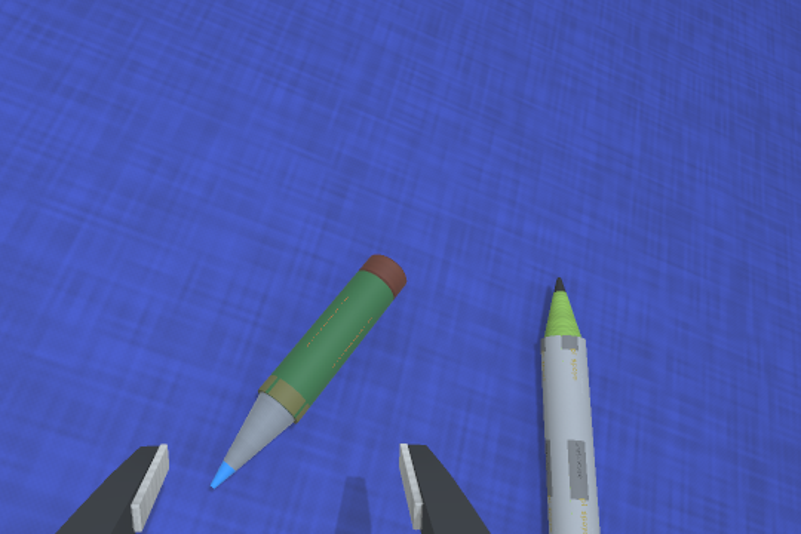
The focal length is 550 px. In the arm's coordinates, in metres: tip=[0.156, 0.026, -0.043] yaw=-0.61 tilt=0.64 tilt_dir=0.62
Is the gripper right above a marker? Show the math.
Marker: pixel (315, 359)
Spot straight below the gripper: (259, 456)
Offset right in the picture ≈ 0.016 m
Offset up in the picture ≈ 0.031 m
Picture right, in the arm's axes = (cos(yaw), sin(yaw)) = (cos(-0.61), sin(-0.61)) = (0.820, -0.573)
Picture up, in the arm's axes = (-sin(yaw), cos(yaw)) = (0.573, 0.820)
Move = offset right × picture right + offset up × picture up = 0.016 × (0.820, -0.573) + 0.031 × (0.573, 0.820) = (0.031, 0.016) m
Target = tip + move = (0.156, 0.026) + (0.031, 0.016) = (0.187, 0.042) m
Distance to move = √(0.031² + 0.016²) = 0.035 m
Lined up (within 0.02 m)? 0.035 ≥ 0.02, so no
